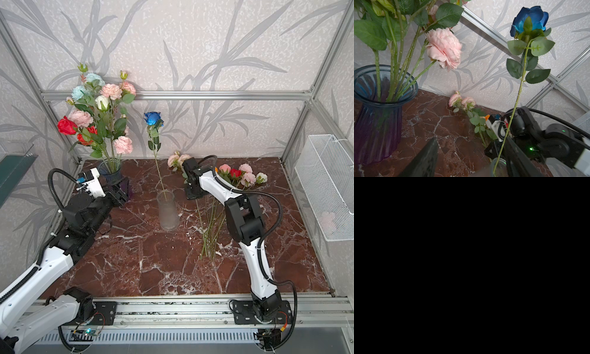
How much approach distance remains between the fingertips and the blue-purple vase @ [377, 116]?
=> roughly 9.0 cm
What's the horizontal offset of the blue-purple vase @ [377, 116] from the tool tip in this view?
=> left 17.4 cm
